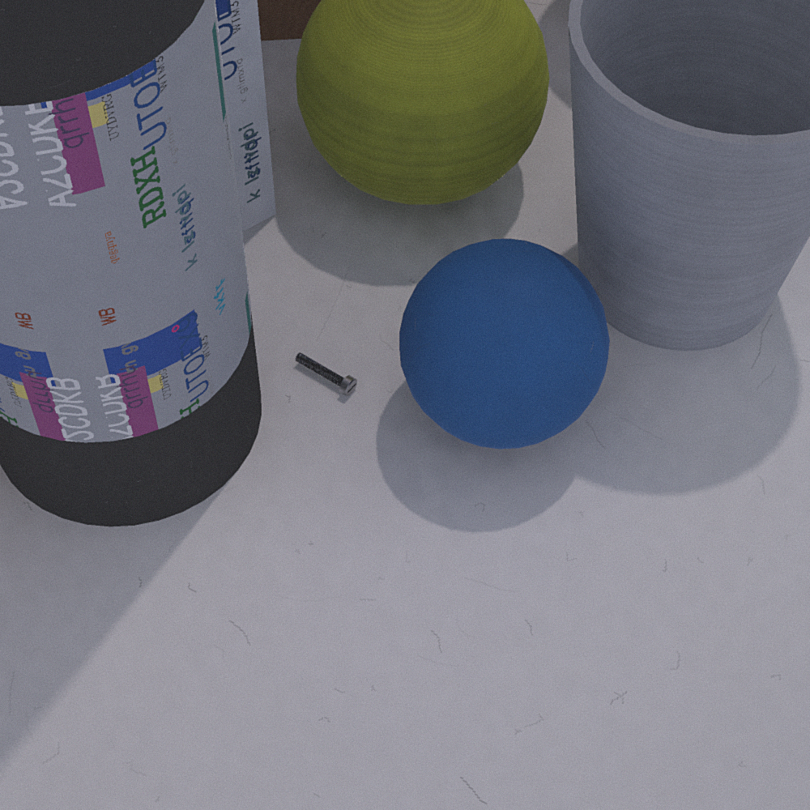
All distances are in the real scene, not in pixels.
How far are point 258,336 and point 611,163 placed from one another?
12.0 centimetres

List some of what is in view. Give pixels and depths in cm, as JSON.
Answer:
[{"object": "ball", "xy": [504, 343], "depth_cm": 36.9}]

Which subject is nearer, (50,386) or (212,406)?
(50,386)

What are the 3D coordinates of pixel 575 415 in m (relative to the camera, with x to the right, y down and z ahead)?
(0.045, 0.003, 0.388)

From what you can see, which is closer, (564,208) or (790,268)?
(790,268)

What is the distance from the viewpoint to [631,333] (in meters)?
0.43

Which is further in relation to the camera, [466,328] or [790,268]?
[790,268]

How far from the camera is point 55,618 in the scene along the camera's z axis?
37.9 centimetres

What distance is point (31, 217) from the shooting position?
0.30 metres

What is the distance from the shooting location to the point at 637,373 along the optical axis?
1.404ft

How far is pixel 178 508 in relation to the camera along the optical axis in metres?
0.40

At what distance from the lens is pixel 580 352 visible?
37.6cm

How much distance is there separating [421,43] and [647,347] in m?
0.11

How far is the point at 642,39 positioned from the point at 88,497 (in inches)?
7.87

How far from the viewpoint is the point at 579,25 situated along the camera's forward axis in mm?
373

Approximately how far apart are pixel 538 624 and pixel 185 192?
14.6 cm

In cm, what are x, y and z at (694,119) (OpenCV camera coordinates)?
(8.7, -8.6, 44.0)

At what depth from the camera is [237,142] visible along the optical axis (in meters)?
0.43
